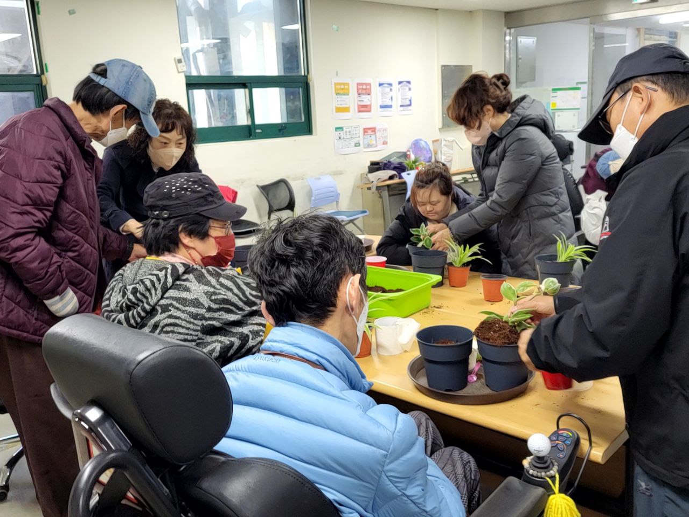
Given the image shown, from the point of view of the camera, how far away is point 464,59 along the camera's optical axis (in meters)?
7.84

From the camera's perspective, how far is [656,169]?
114 centimetres

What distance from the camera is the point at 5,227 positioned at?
1845mm

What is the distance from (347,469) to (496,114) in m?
2.11

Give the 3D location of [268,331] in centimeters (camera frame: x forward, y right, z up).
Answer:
(201, -26, -25)

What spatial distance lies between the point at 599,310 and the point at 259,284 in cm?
68

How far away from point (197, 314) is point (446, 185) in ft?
5.24

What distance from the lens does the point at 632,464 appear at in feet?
4.72

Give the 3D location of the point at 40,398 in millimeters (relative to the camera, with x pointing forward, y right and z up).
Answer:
(2074, -1067, -489)

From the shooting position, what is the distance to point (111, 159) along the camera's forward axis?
107 inches

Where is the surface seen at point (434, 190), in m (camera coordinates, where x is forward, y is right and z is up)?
(2.83, 0.43, 0.33)

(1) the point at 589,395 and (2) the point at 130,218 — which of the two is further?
(2) the point at 130,218

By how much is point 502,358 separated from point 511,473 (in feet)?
1.82

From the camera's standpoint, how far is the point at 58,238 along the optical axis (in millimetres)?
2015

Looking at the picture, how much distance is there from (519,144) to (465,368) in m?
1.39

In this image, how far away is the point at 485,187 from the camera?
2.88m

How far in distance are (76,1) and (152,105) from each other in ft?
9.45

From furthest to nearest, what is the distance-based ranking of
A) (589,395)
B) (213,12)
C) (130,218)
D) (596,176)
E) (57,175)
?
(213,12) → (596,176) → (130,218) → (57,175) → (589,395)

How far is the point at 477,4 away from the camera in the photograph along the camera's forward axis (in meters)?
7.27

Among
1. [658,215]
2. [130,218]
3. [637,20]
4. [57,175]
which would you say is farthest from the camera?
[637,20]

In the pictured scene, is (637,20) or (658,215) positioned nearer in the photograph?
(658,215)

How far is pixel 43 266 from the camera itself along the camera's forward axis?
6.30 feet
